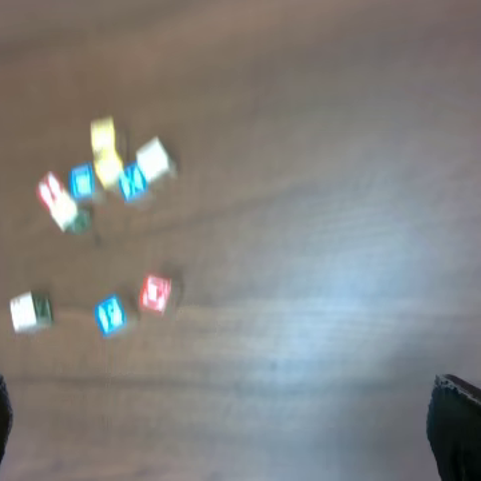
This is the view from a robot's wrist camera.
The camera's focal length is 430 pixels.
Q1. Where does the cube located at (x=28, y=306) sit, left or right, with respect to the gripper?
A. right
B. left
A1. B

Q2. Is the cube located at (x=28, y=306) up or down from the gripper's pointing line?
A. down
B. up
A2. A

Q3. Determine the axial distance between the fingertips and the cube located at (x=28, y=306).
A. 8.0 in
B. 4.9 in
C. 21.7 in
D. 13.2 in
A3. D

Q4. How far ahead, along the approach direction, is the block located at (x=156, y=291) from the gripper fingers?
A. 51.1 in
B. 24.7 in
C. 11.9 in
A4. C

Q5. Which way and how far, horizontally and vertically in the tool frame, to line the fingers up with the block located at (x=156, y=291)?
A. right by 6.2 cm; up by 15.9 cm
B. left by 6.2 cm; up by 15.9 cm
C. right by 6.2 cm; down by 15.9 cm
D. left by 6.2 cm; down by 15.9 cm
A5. D

